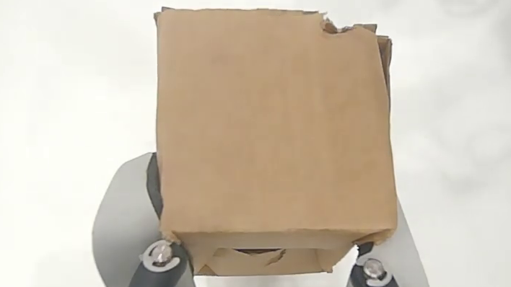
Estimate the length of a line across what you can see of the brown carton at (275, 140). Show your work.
Physical span ≈ 6.9 cm
Endpoints: (157, 143), (389, 138)
Span in the image = √((389 − 157)² + (143 − 138)²) = 232 px
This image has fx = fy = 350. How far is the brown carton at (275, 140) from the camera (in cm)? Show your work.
Distance = focal length × physical span / span in the image = 350 × 6.9 / 232 = 10.4 cm
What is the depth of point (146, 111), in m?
0.247
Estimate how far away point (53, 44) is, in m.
0.267
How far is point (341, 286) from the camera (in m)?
0.203
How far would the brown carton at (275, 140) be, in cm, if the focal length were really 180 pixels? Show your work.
Distance = focal length × physical span / span in the image = 180 × 6.9 / 232 = 5.4 cm
